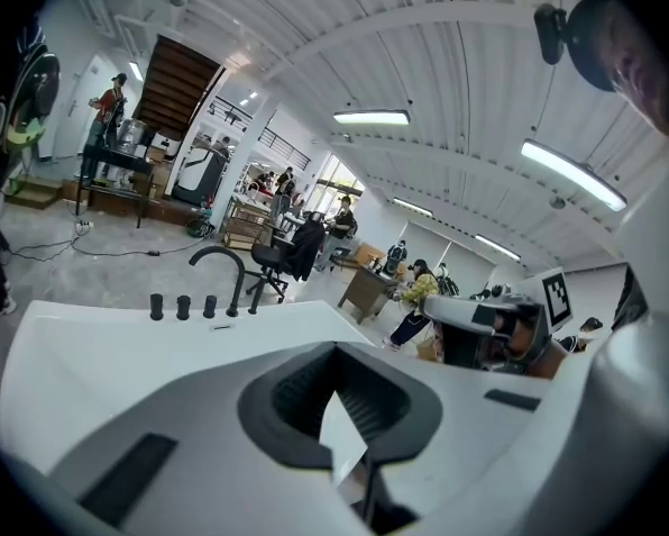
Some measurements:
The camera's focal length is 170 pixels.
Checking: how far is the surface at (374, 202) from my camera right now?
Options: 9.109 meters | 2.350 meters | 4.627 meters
4.627 meters
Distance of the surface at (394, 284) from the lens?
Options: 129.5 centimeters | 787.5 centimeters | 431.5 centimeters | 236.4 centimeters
236.4 centimeters
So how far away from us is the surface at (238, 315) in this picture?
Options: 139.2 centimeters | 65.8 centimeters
65.8 centimeters
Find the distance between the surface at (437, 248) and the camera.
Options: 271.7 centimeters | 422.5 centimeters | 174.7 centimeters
422.5 centimeters
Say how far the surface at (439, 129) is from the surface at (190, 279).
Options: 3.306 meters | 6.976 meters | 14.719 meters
3.306 meters
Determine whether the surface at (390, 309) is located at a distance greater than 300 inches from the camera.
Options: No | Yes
No
